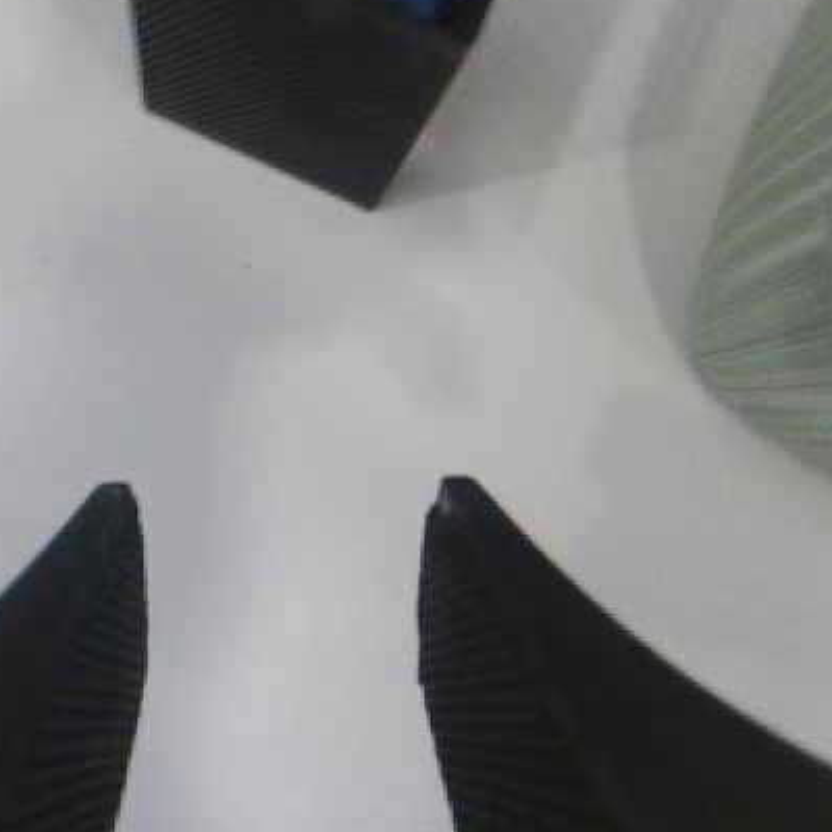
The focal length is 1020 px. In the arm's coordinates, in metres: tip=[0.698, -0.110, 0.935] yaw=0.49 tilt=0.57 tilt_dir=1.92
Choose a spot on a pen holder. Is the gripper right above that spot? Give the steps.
Pen holder: pixel (281, 63)
Going straight down, the gripper lands at: (219, 471)
Offset right in the picture ≈ 0.011 m
Offset up in the picture ≈ 0.088 m
Picture right, in the arm's axes = (cos(yaw), sin(yaw)) = (cos(0.49), sin(0.49)) = (0.882, 0.471)
Picture up, in the arm's axes = (-sin(yaw), cos(yaw)) = (-0.471, 0.882)
Move = offset right × picture right + offset up × picture up = 0.011 × (0.882, 0.471) + 0.088 × (-0.471, 0.882) = (-0.032, 0.083) m
Goal = tip + move = (0.698, -0.110) + (-0.032, 0.083) = (0.666, -0.027) m
Length of the move = √((-0.032)² + 0.083²) = 0.089 m
Lined up (within 0.02 m)? 0.089 ≥ 0.02, so no
